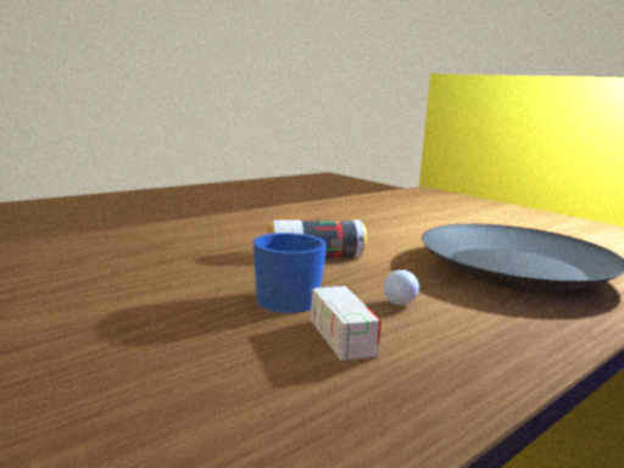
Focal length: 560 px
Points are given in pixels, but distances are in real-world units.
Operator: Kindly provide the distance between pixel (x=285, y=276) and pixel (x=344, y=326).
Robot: 113 mm
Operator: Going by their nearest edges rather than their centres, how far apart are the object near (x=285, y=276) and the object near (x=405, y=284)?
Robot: 71 mm
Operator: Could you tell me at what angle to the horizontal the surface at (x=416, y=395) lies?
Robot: 0 degrees
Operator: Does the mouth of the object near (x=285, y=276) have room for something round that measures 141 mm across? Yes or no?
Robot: no
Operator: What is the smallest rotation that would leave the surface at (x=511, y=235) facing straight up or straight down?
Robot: 35 degrees
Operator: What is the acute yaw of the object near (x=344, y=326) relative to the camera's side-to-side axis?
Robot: 72 degrees
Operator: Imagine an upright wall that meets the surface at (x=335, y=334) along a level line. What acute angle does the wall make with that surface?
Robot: 0 degrees
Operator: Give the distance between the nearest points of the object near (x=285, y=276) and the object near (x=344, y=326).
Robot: 21 mm
